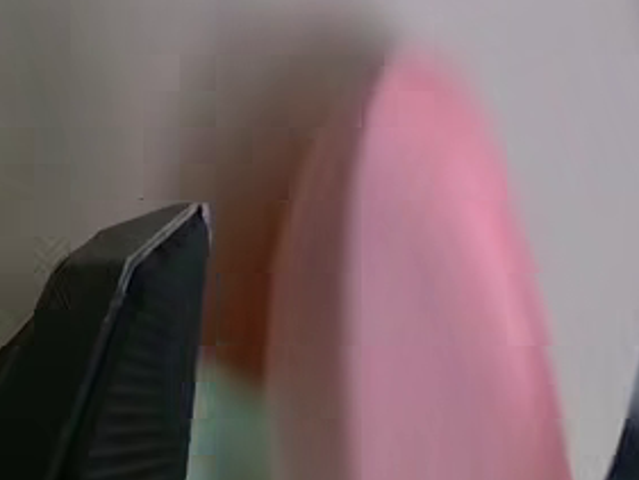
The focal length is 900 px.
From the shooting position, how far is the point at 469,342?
28.8 cm

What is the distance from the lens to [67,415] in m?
0.065

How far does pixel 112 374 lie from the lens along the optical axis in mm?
70

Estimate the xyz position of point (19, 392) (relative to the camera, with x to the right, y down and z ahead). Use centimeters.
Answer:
(-2.2, 1.1, 6.8)

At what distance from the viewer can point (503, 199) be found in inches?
11.81

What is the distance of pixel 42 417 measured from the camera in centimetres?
6.5

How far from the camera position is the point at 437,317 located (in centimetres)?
27.1

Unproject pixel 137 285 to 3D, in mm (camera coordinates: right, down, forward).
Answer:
(-15, 4, 78)

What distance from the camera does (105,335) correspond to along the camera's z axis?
71 millimetres

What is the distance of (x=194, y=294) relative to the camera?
9.8 cm

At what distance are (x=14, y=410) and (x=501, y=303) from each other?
24.9 centimetres

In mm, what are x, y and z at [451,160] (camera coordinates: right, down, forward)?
(39, -24, 267)

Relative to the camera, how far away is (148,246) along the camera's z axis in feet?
0.274
